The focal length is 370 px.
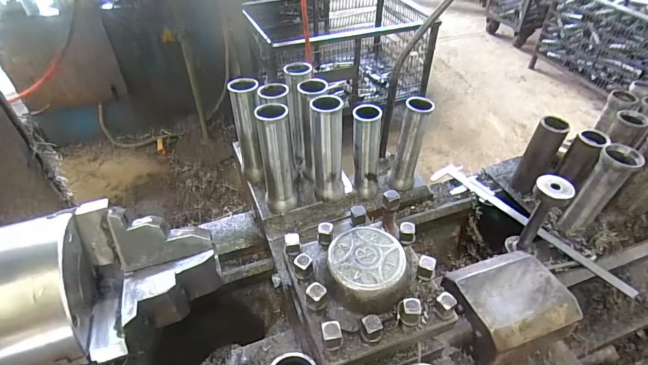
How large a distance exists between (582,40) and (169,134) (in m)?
2.617

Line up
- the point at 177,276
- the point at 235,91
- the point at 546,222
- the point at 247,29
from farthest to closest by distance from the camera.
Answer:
the point at 247,29
the point at 546,222
the point at 235,91
the point at 177,276

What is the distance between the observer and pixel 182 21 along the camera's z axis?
1928 millimetres

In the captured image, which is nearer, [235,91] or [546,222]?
[235,91]

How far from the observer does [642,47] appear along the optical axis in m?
1.958

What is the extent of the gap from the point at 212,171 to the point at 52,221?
166.8cm

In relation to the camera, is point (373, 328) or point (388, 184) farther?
point (388, 184)

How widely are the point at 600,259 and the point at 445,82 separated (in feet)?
7.249

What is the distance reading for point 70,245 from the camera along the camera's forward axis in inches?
16.52

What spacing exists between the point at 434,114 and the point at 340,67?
2.286ft

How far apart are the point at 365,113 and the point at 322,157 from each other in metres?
0.110

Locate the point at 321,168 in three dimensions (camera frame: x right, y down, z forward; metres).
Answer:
(-0.004, -0.023, 0.643)

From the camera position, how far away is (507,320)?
0.463 m

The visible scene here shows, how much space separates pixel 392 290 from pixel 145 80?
7.257 ft

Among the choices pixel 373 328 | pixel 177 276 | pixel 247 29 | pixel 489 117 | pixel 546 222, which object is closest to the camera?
pixel 373 328

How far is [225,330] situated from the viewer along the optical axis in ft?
2.601

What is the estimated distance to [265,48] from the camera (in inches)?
74.74

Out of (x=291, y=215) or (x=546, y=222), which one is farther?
(x=546, y=222)

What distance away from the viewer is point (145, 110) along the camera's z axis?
2.252 m

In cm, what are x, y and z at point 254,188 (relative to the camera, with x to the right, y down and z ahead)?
(-12.9, 1.2, 70.1)

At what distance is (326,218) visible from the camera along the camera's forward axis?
0.682m

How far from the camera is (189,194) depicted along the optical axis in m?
1.907

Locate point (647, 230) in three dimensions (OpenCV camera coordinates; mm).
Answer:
(628, 94, 727)
